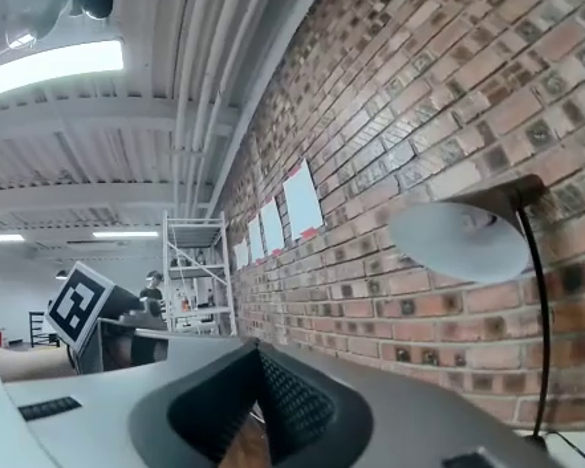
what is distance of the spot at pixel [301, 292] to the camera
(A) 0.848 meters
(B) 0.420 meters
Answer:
A
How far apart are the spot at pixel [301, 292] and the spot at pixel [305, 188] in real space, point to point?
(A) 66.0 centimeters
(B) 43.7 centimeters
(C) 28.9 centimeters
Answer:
B
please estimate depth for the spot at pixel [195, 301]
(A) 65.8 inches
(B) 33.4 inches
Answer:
A
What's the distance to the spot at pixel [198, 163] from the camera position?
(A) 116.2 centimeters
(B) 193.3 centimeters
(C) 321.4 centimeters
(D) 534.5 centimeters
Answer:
B
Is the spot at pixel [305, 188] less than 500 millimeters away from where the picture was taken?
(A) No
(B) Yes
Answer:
A
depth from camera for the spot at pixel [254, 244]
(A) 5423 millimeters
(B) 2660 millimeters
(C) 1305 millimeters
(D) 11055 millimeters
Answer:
C
